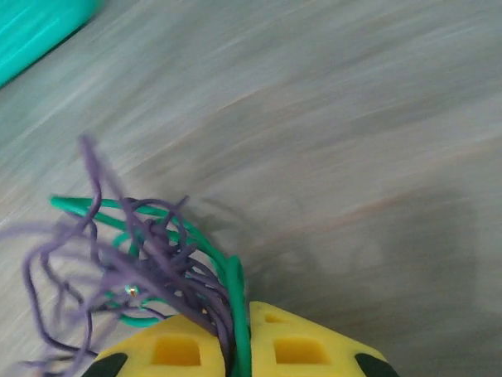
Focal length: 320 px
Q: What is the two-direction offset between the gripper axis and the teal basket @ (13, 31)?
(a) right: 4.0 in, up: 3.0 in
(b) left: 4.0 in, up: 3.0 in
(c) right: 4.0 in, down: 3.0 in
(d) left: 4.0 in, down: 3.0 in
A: (b)
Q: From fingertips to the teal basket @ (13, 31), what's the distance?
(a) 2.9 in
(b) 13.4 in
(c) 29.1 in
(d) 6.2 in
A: (d)
